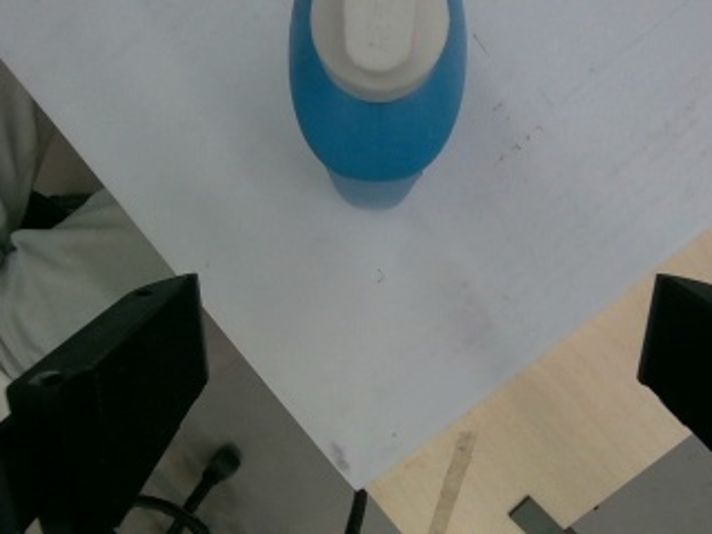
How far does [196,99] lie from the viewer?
11.82 inches

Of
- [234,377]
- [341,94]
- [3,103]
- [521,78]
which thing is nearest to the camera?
[341,94]

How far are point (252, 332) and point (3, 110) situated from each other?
0.358 metres

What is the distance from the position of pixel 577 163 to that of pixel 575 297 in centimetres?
8.4

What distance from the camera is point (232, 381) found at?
40.60 inches

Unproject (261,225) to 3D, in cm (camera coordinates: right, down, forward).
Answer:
(-5.9, -2.6, 30.6)

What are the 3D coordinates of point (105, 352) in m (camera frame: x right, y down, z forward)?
(-0.034, 0.012, 0.068)

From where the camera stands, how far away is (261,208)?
305 mm

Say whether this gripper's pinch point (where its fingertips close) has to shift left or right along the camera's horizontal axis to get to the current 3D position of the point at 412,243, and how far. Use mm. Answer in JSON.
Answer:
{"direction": "right", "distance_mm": 22}

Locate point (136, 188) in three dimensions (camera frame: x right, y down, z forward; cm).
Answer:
(-13.6, -4.9, 30.6)

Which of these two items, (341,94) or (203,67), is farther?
(203,67)

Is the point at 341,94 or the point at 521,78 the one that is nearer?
the point at 341,94

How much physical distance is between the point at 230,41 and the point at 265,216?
0.108 m

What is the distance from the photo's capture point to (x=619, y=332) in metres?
0.314

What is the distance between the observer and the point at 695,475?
1026 mm

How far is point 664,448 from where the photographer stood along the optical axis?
32.1 centimetres

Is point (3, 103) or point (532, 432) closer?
point (532, 432)

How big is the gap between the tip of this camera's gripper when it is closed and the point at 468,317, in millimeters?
205

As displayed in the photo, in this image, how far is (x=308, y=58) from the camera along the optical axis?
5.22 inches

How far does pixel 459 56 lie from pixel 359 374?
217 millimetres

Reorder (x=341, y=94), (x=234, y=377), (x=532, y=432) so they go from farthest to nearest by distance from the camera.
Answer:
1. (x=234, y=377)
2. (x=532, y=432)
3. (x=341, y=94)

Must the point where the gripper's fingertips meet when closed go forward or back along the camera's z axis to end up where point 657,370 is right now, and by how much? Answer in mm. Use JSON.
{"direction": "back", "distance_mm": 20}

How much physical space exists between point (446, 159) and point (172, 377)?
246 millimetres

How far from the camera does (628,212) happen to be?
298mm

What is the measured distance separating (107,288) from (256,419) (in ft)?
2.215

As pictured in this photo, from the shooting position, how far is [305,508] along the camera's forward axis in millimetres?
1059

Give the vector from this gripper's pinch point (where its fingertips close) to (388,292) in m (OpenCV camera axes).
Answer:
(0.007, 0.010, 0.195)
